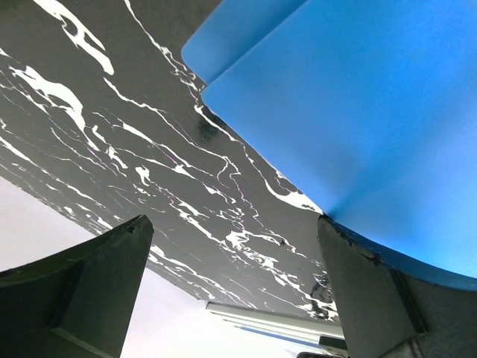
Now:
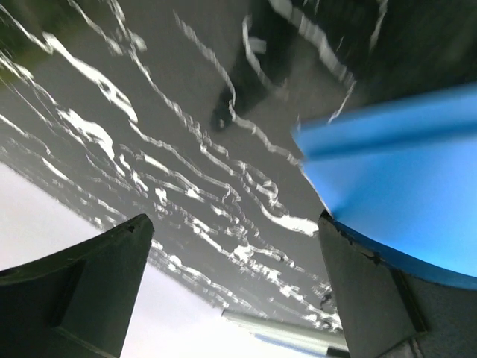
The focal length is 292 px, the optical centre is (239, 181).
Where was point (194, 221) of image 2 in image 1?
[182, 203]
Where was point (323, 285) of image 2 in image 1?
[325, 272]
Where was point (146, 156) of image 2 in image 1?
[125, 124]
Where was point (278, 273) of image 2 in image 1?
[275, 261]
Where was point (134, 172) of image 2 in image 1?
[110, 146]
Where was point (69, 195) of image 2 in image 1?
[33, 181]
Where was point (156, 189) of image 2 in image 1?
[137, 168]
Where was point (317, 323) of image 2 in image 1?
[313, 312]
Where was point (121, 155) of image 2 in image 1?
[94, 124]
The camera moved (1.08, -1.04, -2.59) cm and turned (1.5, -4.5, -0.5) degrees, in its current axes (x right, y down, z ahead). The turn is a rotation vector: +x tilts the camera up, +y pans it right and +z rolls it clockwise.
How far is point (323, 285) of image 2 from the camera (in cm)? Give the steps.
Match in image 1: (325, 272)
Lens distortion: small
With the camera's turn undone = (325, 272) rotated by (-1.5, 4.5, 0.5) degrees = (351, 284)
Disparity in x = 351 - 323 = 28 px
Pixels from centre = 351 - 239 = 112 px
Depth = (focal length · move right - pixels from centre · move ahead) / disparity = (292 · 1.08 - 112 · (-2.59)) / 28 = (315.36 - (-290.08)) / 28 = 605.44 / 28 = 21.6 cm
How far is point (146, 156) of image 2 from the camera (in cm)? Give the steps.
Match in image 1: (125, 124)
Lens distortion: small
With the camera's turn undone = (125, 124) rotated by (-1.5, 4.5, 0.5) degrees = (152, 132)
Disparity in y = 132 - 156 = -24 px
Pixels from centre = 132 - 181 = -49 px
Depth = (focal length · move down - pixels from centre · move ahead) / disparity = (292 · (-1.04) - (-49) · (-2.59)) / (-24) = (-303.68 - 126.91) / (-24) = -430.59 / (-24) = 17.9 cm
